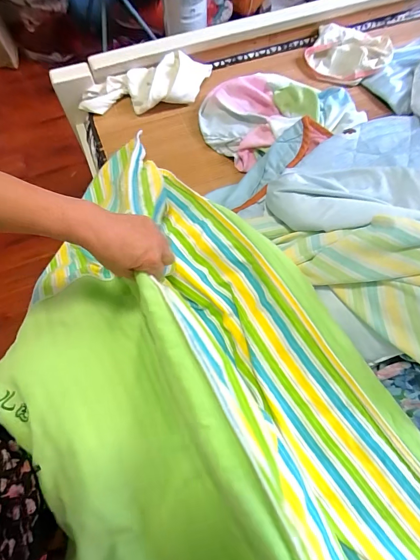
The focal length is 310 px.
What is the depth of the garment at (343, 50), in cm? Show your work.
Edges: (308, 47), (385, 66)
True span ≈ 21.2 cm
Apparent span = √((385 − 308)² + (66 − 47)²) = 79 px
Distance from the camera = focal length × true span ÷ apparent span = 310 × 21.2 ÷ 79 = 83.2 cm
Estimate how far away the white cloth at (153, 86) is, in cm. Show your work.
Edges: (81, 110), (212, 66)
True span ≈ 34.0 cm
Apparent span = √((212 − 81)² + (110 − 66)²) = 138 px
Distance from the camera = focal length × true span ÷ apparent span = 310 × 34.0 ÷ 138 = 76.4 cm
